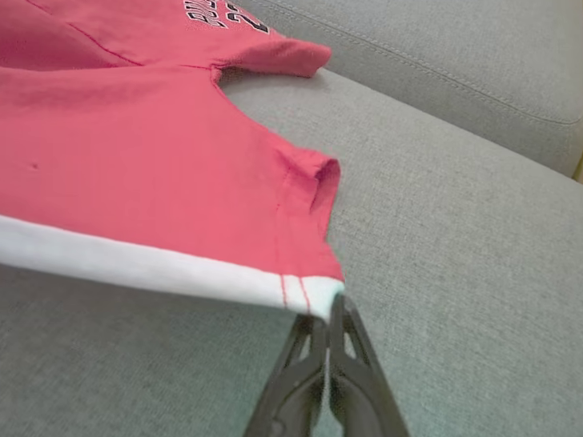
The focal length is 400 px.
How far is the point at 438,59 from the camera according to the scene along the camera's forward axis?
1.478 feet

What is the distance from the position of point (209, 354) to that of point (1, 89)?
159mm

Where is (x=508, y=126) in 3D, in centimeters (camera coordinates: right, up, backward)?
(24.1, 10.2, -43.1)

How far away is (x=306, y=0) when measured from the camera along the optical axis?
0.47 meters

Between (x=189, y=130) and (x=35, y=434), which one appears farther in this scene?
(x=189, y=130)

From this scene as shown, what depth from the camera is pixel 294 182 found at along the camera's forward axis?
21.6cm

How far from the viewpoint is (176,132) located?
0.693 feet

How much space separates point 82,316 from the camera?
6.69 inches

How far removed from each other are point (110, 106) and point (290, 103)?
122 millimetres

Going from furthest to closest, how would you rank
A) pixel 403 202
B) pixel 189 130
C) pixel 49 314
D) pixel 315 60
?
pixel 315 60 > pixel 403 202 > pixel 189 130 > pixel 49 314

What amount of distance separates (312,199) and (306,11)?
330mm

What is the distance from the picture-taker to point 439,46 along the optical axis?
0.46 m

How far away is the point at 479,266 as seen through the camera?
0.766 ft

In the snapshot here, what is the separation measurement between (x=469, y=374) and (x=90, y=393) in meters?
0.17

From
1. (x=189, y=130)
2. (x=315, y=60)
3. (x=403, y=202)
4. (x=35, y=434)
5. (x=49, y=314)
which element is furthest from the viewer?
(x=315, y=60)

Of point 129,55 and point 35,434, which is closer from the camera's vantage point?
point 35,434

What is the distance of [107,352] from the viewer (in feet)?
0.53

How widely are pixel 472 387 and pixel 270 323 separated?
0.337ft

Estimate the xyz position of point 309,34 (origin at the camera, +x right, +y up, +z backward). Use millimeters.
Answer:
(21, 202, -450)

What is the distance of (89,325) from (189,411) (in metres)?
0.06

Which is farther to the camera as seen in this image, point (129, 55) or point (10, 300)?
point (129, 55)

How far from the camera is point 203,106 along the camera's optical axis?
23.4 cm

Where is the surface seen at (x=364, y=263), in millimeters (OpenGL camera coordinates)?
(41, -25, -215)
